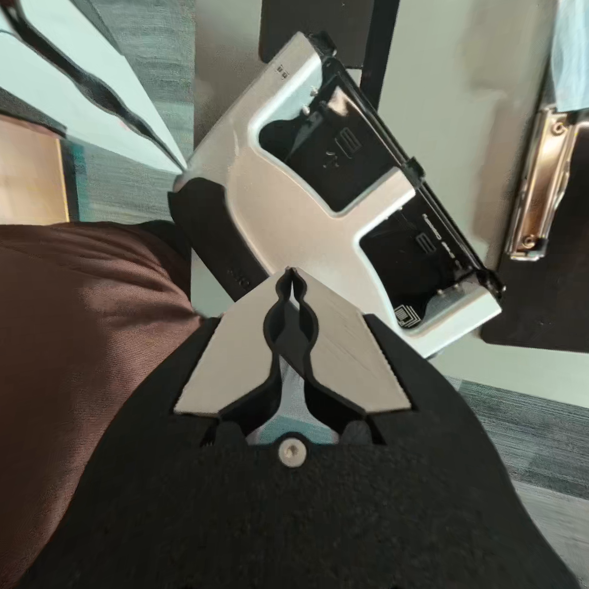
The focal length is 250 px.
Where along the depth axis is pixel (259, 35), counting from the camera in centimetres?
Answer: Approximately 22.2 cm.
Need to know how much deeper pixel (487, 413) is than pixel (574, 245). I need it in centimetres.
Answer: Approximately 88.5 cm.
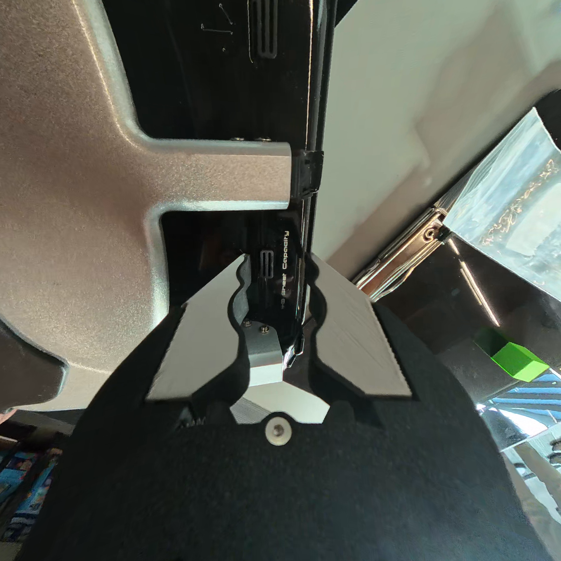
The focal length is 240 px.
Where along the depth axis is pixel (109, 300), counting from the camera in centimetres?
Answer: Approximately 10.0 cm.
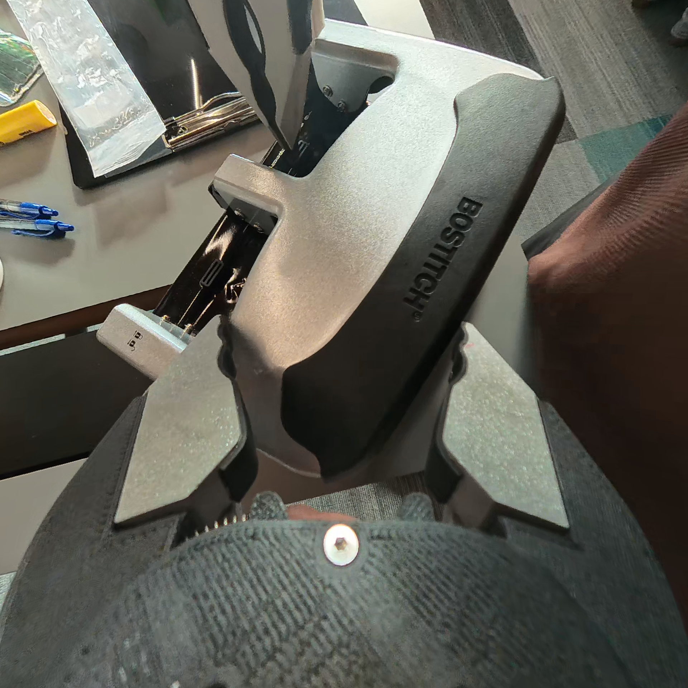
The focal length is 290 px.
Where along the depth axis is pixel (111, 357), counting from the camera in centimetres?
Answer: Approximately 22.4 cm.
